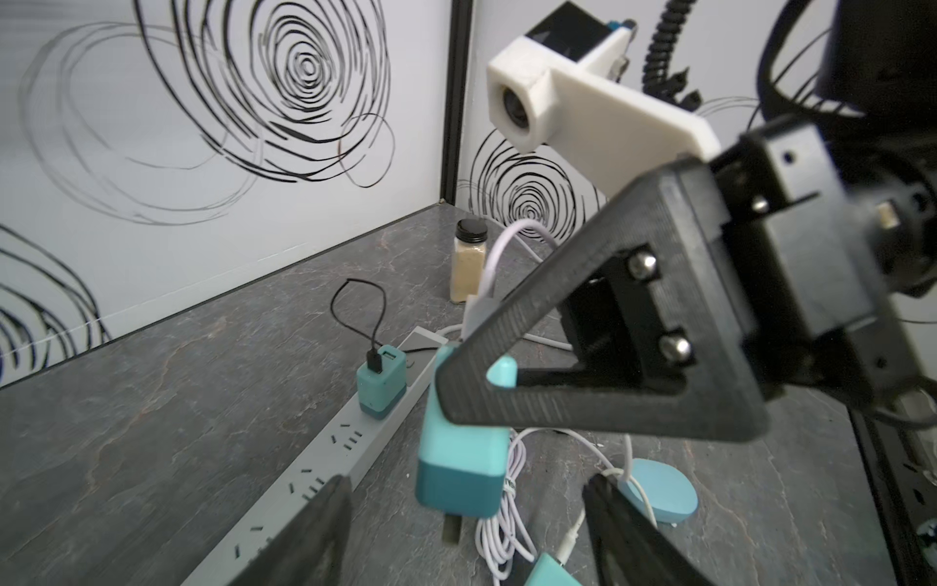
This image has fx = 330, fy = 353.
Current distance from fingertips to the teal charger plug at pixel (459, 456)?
0.5 in
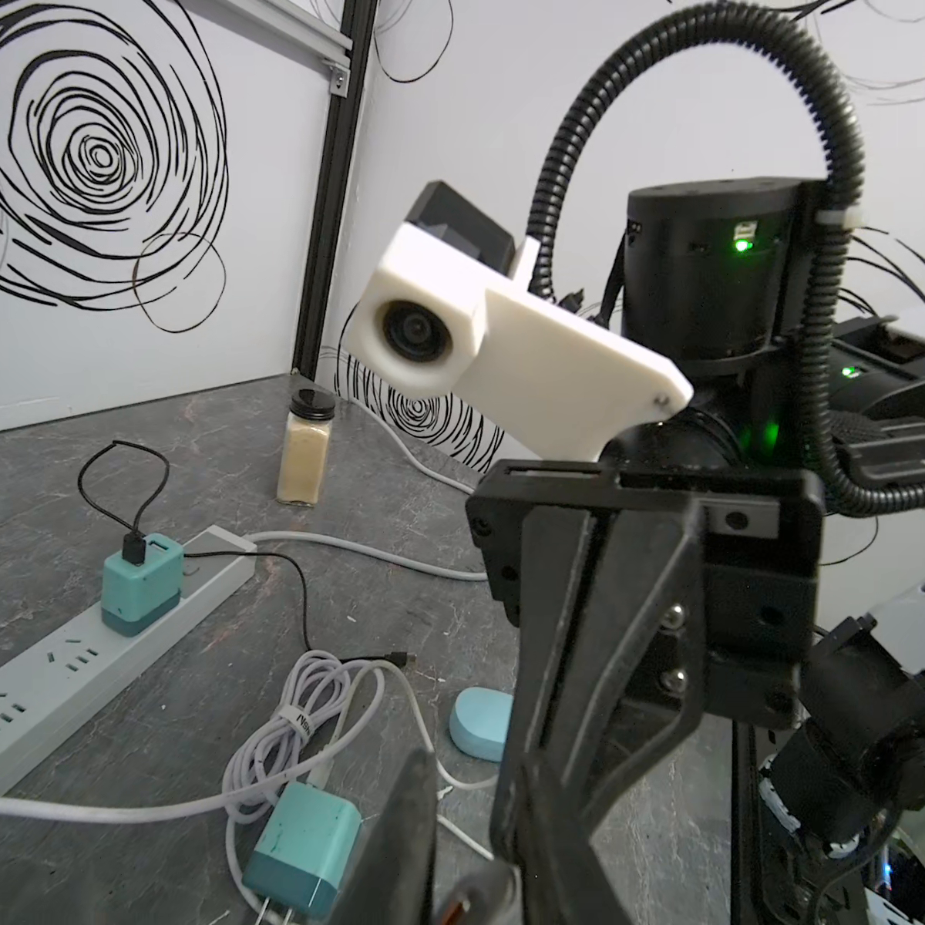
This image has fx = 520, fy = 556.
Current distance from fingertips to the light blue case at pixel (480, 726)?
11.2 in
